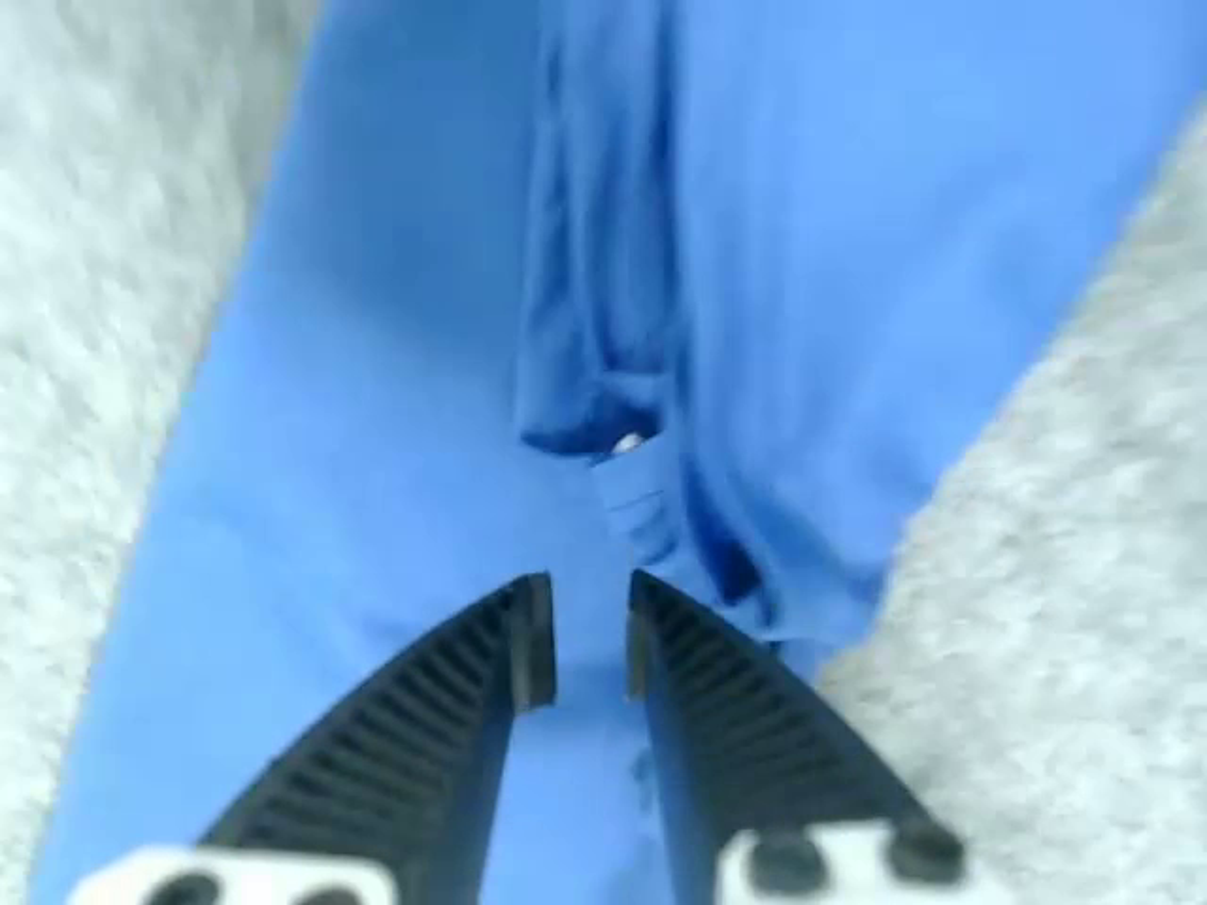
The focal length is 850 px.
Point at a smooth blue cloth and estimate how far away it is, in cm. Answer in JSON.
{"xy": [806, 225], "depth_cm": 13.4}
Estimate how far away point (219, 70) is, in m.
0.148
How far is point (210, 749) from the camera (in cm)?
20.1
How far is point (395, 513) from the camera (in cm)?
17.9
